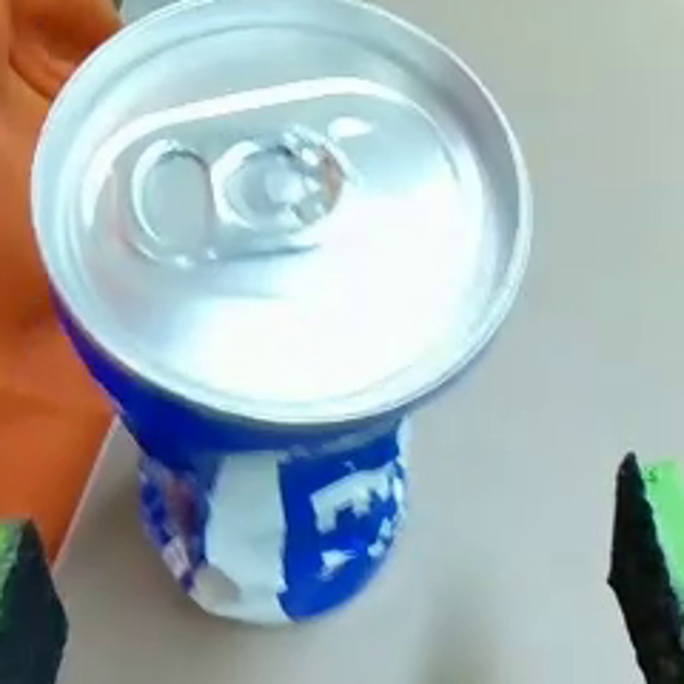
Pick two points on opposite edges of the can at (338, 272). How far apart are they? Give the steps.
True size ≈ 4.9 cm
Edges: (92, 371), (529, 196)
Apparent size = √((529 − 92)² + (371 − 196)²) = 471 px
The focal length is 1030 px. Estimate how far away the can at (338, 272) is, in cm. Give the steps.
Depth = focal length × true size ÷ apparent size = 1030 × 4.9 ÷ 471 = 10.7 cm
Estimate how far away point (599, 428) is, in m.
0.22
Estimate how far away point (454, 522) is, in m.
0.21
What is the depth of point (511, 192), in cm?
10.8
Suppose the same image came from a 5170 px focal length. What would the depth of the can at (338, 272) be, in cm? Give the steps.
Depth = focal length × true size ÷ apparent size = 5170 × 4.9 ÷ 471 = 53.8 cm
